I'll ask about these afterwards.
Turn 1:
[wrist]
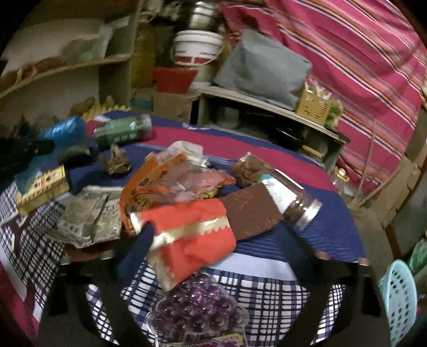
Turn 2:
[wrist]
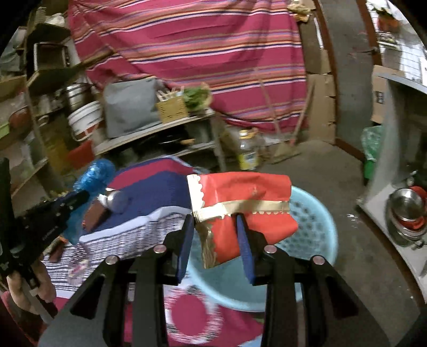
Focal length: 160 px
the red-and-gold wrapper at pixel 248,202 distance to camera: 5.1 inches.
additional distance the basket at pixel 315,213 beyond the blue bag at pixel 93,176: 2.9 inches.
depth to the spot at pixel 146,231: 11.4 inches.
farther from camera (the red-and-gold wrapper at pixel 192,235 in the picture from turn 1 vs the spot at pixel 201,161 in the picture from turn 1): The spot at pixel 201,161 in the picture from turn 1.
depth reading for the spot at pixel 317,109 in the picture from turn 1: 24.1 inches.
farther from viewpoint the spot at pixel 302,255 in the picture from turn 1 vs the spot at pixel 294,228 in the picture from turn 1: The spot at pixel 294,228 in the picture from turn 1.
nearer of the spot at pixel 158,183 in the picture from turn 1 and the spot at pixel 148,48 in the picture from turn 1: The spot at pixel 158,183 in the picture from turn 1.
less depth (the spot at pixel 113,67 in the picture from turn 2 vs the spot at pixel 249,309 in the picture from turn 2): The spot at pixel 249,309 in the picture from turn 2.
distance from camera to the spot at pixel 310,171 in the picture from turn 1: 13.5 inches.
